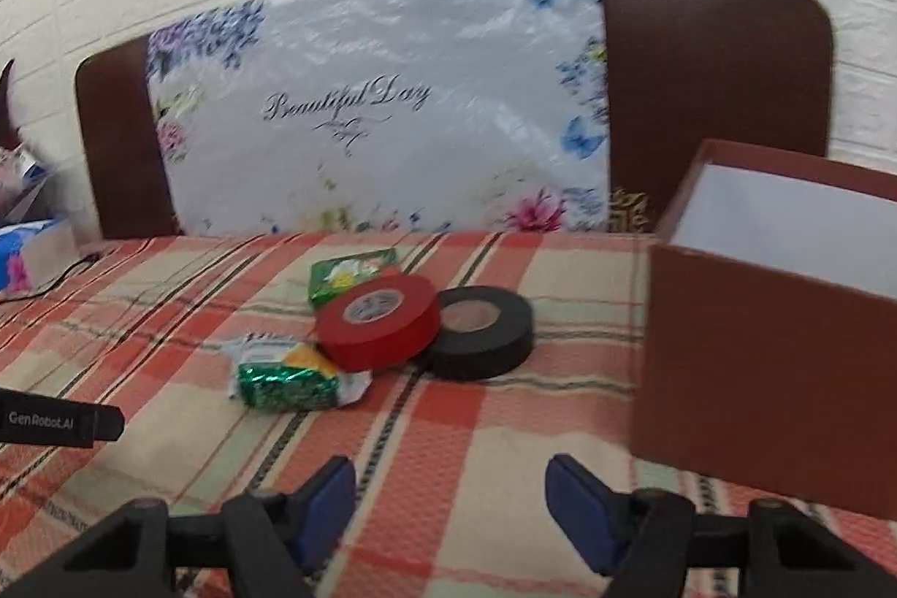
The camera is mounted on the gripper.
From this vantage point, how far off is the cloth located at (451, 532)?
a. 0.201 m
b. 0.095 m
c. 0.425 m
a

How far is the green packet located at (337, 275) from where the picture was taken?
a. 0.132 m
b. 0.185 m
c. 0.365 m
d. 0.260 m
c

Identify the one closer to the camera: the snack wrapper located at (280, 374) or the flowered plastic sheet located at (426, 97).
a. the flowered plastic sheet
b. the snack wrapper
b

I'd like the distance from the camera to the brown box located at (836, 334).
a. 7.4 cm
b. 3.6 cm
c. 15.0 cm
c

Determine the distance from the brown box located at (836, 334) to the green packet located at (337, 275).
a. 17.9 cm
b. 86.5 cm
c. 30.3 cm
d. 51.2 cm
c

